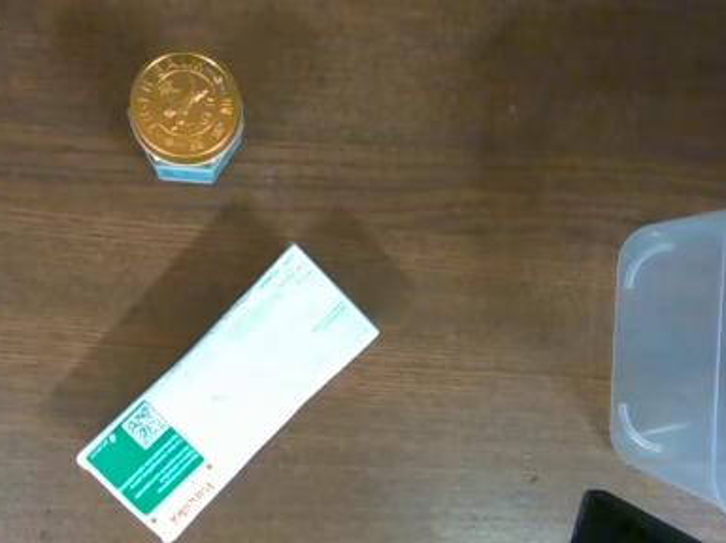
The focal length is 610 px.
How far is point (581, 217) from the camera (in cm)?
28.9
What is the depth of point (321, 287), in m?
0.245
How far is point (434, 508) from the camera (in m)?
0.284
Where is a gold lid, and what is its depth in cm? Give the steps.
Location: (185, 102)
Endpoints: (185, 53), (185, 163)
Span in the image = 163 - 53 = 110 px
True span ≈ 3.8 cm
Depth = focal length · true span / span in the image = 610 · 3.8 / 110 = 21.1 cm
